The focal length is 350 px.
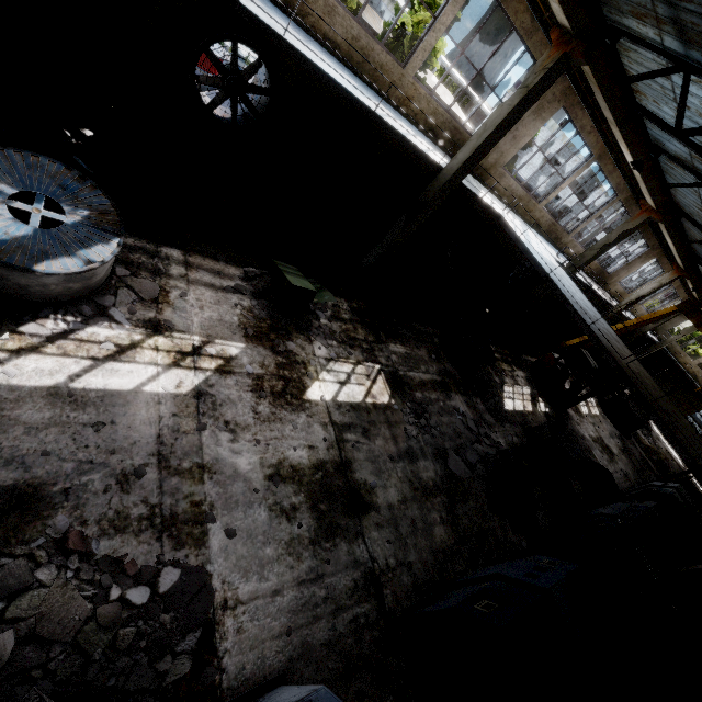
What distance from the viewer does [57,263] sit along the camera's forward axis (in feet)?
15.8

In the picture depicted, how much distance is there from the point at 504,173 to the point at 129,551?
55.0ft

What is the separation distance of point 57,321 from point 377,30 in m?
33.7

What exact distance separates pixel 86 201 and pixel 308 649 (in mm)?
7356

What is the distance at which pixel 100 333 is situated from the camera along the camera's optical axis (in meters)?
5.55

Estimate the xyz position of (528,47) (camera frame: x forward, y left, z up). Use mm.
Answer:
(10805, -5453, 9336)

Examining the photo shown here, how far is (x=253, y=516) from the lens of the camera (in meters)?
5.40

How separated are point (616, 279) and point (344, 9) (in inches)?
1016

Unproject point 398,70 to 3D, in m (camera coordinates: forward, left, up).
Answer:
(10.25, -1.39, 8.18)

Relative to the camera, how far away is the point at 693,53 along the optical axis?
344 inches

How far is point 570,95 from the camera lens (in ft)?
40.9

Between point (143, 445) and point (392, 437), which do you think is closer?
point (143, 445)

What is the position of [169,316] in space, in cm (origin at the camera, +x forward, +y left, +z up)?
(652, 337, 64)

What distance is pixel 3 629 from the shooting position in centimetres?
313

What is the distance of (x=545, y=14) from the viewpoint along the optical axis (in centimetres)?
1005

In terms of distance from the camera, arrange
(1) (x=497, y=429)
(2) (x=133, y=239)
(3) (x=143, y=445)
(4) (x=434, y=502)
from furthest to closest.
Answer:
(1) (x=497, y=429), (4) (x=434, y=502), (2) (x=133, y=239), (3) (x=143, y=445)

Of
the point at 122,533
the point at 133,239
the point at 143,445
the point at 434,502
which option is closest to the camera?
the point at 122,533

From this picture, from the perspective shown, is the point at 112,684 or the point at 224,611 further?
the point at 224,611

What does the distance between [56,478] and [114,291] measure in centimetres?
325

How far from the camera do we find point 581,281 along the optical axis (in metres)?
18.9

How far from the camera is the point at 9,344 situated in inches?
186

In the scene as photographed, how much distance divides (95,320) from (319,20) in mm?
9059
